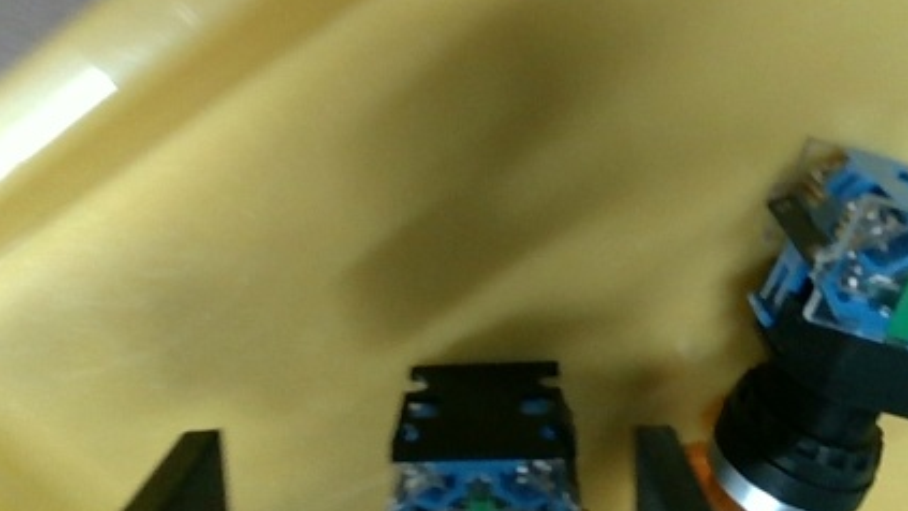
The Euclidean distance from the gripper fingertips to the yellow tray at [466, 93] is 2.8 inches.
